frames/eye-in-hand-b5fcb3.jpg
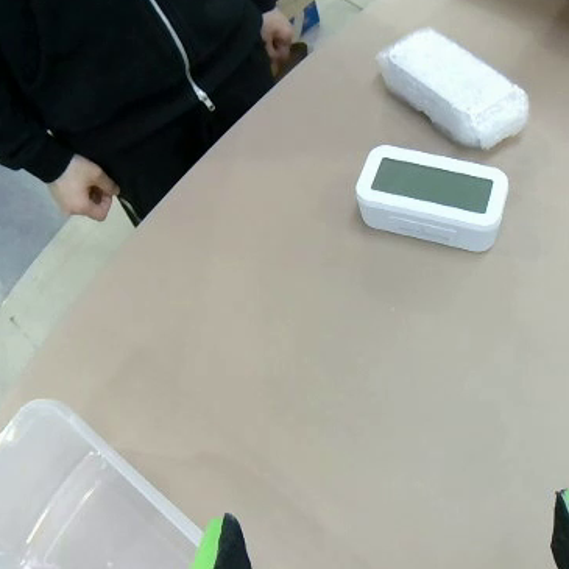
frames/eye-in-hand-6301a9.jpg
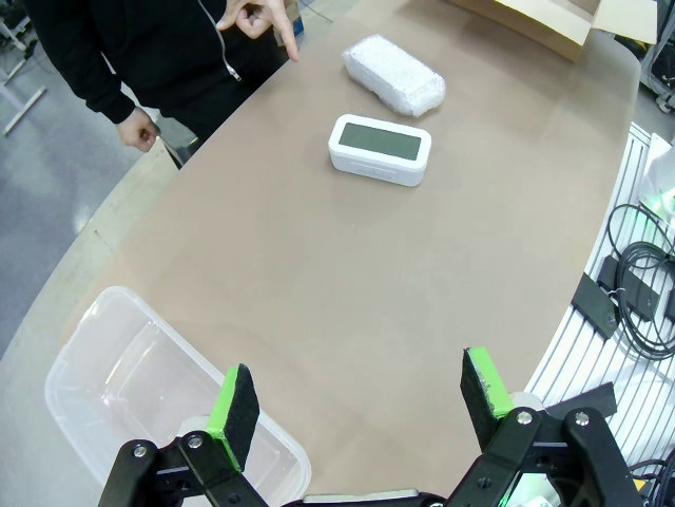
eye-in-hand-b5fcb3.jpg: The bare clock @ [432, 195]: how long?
13.5 cm.
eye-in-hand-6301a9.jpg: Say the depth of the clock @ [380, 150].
Approximately 49.5 cm.
